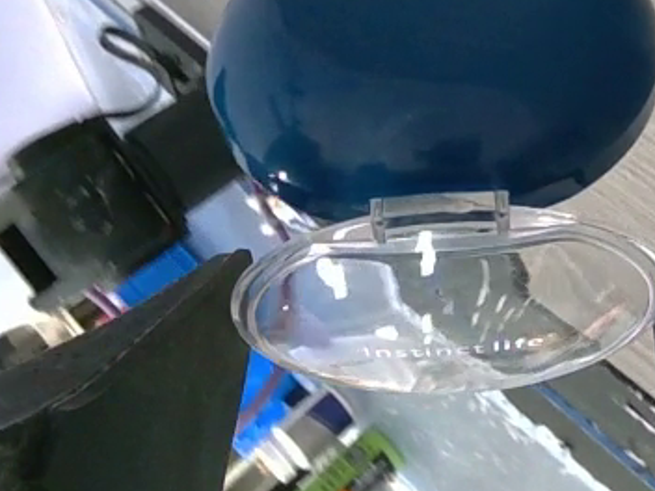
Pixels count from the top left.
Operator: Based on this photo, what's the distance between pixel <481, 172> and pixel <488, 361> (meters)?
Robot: Around 0.030 meters.
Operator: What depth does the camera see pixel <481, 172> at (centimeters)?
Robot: Roughly 11.0 centimeters.
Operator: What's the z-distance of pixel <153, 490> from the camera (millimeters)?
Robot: It's 108 millimeters away.
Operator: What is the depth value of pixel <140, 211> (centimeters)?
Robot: The camera is 45.6 centimeters from pixel <140, 211>.
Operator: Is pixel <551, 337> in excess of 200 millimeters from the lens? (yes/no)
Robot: No.
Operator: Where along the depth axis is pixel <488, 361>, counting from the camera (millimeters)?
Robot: Around 122 millimeters.
